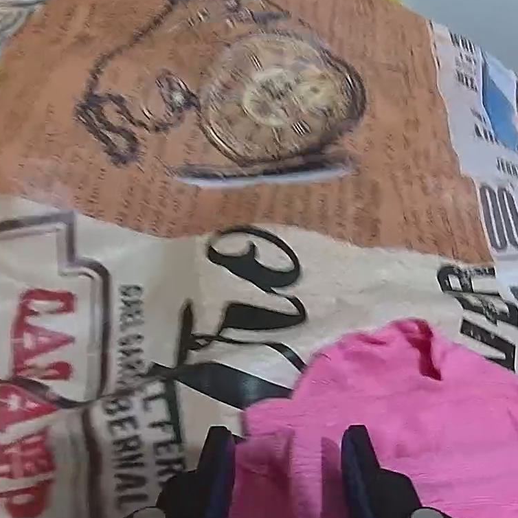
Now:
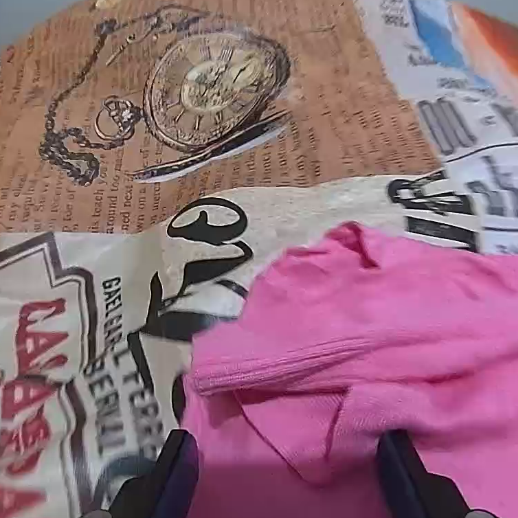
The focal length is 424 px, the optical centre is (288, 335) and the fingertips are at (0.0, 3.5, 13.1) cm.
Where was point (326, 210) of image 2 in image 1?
[380, 281]
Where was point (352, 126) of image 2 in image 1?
[412, 190]
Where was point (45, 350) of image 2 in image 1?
[46, 351]
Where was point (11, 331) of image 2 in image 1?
[7, 317]
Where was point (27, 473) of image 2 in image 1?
[31, 513]
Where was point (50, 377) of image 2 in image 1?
[53, 390]
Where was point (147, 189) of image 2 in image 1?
[185, 191]
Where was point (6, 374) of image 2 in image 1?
out of view
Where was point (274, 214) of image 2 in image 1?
[328, 270]
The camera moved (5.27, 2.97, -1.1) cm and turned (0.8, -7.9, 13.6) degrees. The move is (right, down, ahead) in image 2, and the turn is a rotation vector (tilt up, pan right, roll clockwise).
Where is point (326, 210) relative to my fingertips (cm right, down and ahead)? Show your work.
In image 1: (380, 281)
Lens distortion: small
Corrected for the turn = (380, 281) rotated by (-0.8, 7.9, -13.6) degrees = (427, 257)
Disparity in x = 427 − 326 = 101 px
Pixels from centre = 427 − 288 = 139 px
Depth = (focal length × move right − pixels from centre × move ahead) ÷ disparity = (424 × 5.27 − 139 × (-1.1)) ÷ 101 = (2234.48 − (-152.9)) ÷ 101 = 2387.38 ÷ 101 = 23.6 cm
Right of the camera ≈ 2.2 cm
Down from the camera ≈ -7.2 cm
From the fingertips = (right, down, depth) − fingertips = (2.2, -7.2, 23.6) − (0.0, 3.5, 13.1) = (2.2, -10.7, 10.5) cm
Between the fingers? no
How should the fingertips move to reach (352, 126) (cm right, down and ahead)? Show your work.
In image 1: (412, 190)
Lens distortion: noticeable, but triangulation still works here
Corrected for the turn = (412, 190) rotated by (-0.8, 7.9, -13.6) degrees = (438, 157)
Disparity in x = 438 − 352 = 86 px
Pixels from centre = 438 − 288 = 150 px
Depth = (focal length × move right − pixels from centre × move ahead) ÷ disparity = (424 × 5.27 − 150 × (-1.1)) ÷ 86 = (2234.48 − (-165)) ÷ 86 = 2399.48 ÷ 86 = 27.9 cm
Right of the camera ≈ 4.6 cm
Down from the camera ≈ -15.2 cm
From the fingertips = (right, down, depth) − fingertips = (4.6, -15.2, 27.9) − (0.0, 3.5, 13.1) = (4.6, -18.7, 14.8) cm
Between the fingers? no
